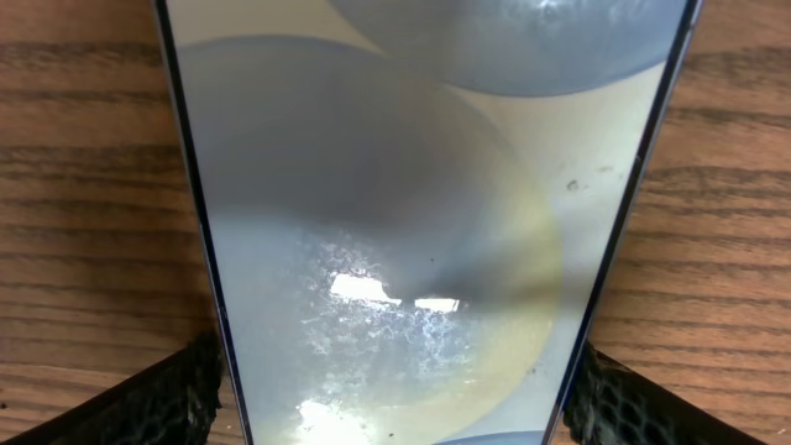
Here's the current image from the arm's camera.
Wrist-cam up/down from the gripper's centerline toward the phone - up
